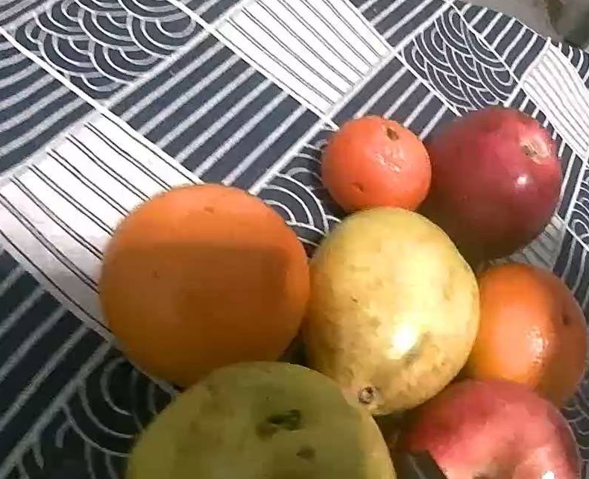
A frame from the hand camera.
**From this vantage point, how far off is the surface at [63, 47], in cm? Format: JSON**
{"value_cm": 18.4}

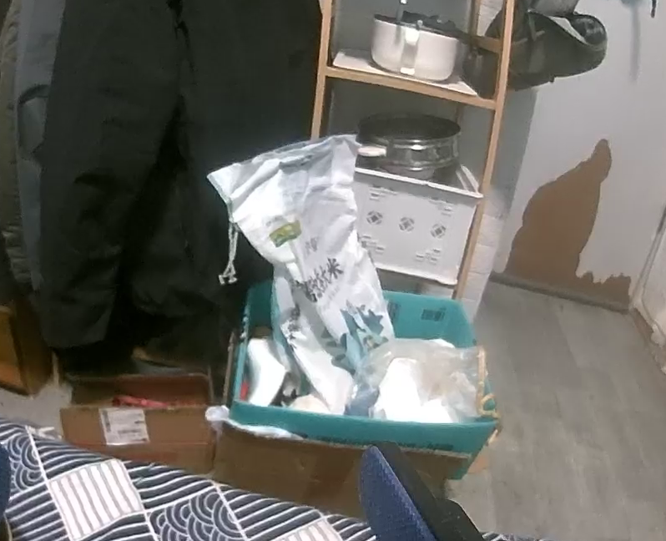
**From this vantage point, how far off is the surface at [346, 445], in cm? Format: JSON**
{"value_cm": 61.4}

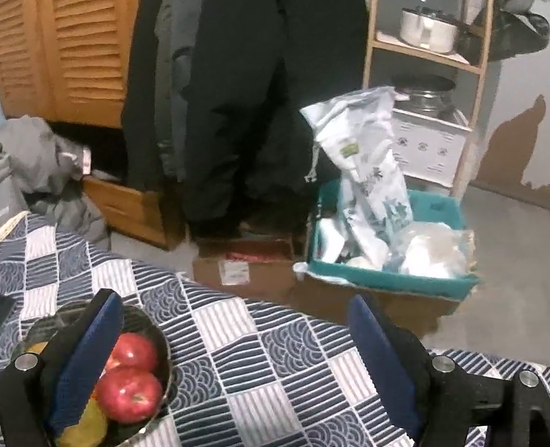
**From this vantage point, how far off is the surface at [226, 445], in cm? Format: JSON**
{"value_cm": 32.3}

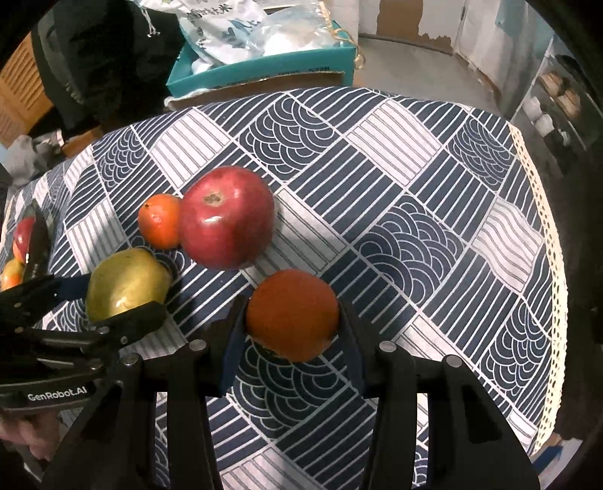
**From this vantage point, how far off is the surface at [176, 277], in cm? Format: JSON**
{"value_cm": 17.7}

